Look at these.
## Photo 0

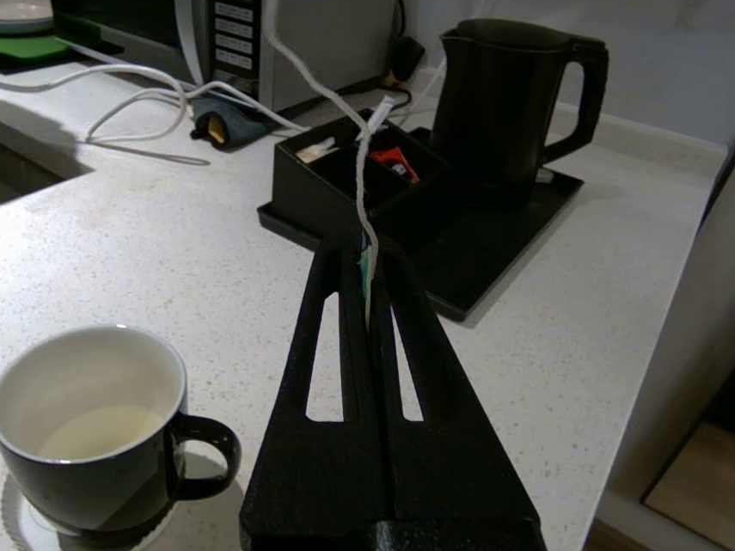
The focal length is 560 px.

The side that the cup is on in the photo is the left.
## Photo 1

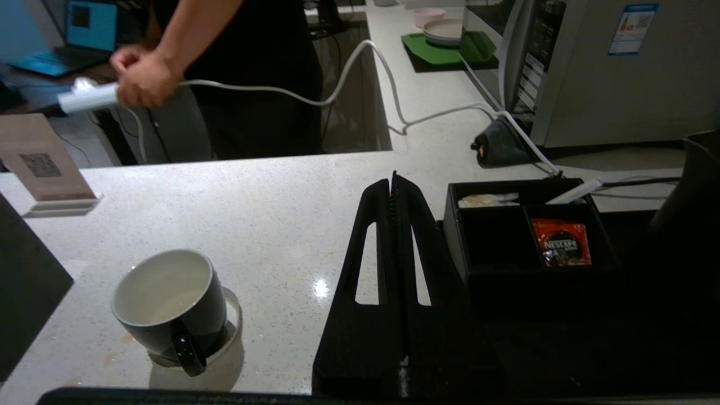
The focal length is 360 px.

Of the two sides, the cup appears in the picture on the left.
